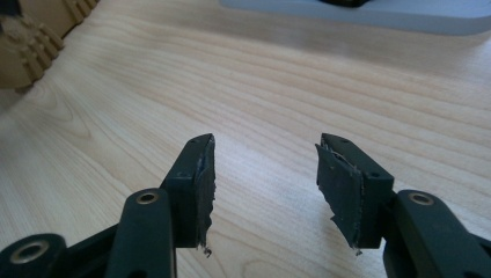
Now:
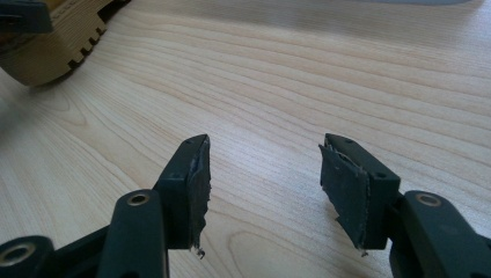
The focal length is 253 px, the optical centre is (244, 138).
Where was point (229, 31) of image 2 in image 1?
[239, 48]
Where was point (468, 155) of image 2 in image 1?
[485, 191]
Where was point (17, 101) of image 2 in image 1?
[17, 108]
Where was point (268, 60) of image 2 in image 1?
[279, 81]
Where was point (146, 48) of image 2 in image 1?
[153, 60]
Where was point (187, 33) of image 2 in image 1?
[195, 47]
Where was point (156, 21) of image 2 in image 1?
[164, 33]
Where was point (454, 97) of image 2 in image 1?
[468, 131]
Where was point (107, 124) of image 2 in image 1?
[112, 138]
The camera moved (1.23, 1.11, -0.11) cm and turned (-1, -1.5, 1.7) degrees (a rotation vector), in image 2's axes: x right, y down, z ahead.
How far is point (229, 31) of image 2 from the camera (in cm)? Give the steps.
In image 1: (239, 48)
Lens distortion: small
Corrected for the turn = (239, 48) rotated by (1, 1.5, -1.7) degrees = (243, 43)
Shift in x = 243 − 229 = 14 px
Pixels from centre = 243 − 244 = -1 px
Depth = (focal length × move right − pixels from centre × move ahead) / shift = (253 × 1.23 − (-1) × (-0.11)) / 14 = (311.19 − 0.11) / 14 = 311.08 / 14 = 22.2 cm
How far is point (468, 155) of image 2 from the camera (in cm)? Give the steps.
In image 1: (485, 191)
Lens distortion: small
Corrected for the turn = (485, 191) rotated by (1, 1.5, -1.7) degrees = (499, 180)
Shift in x = 499 − 468 = 31 px
Pixels from centre = 499 − 244 = 255 px
Depth = (focal length × move right − pixels from centre × move ahead) / shift = (253 × 1.23 − 255 × (-0.11)) / 31 = (311.19 − (-28.05)) / 31 = 339.24 / 31 = 10.9 cm
